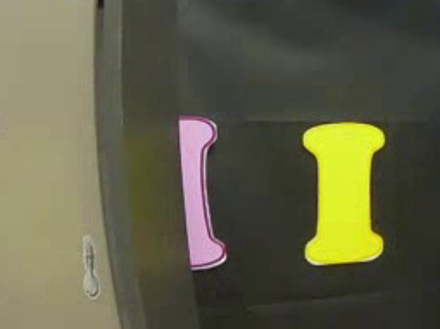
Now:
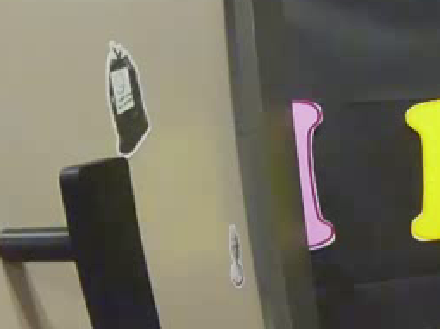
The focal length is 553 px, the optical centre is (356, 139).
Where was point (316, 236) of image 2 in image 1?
[204, 256]
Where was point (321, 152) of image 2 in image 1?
[213, 171]
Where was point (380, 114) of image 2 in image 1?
[276, 135]
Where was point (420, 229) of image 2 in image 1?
[313, 253]
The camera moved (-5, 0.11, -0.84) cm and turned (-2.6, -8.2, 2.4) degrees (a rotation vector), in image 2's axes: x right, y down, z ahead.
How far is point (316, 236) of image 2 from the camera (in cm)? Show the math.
Same point in image 1: (204, 256)
Lens distortion: too large to triangulate
Depth: about 110.6 cm
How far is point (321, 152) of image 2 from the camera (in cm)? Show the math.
Same point in image 1: (213, 171)
Lens distortion: too large to triangulate
Depth: about 109.7 cm
